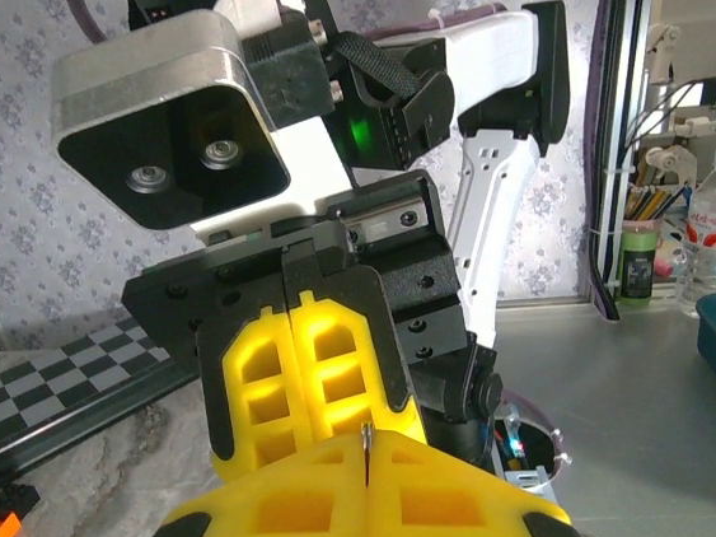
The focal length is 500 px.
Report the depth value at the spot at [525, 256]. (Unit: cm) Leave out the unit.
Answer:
75.4
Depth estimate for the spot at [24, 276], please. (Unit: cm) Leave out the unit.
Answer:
82.2
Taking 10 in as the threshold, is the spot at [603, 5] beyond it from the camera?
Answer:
yep
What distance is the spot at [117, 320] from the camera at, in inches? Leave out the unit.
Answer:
33.4
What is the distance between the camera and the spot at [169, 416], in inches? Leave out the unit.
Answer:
24.0
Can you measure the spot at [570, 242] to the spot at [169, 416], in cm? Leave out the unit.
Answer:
60.5
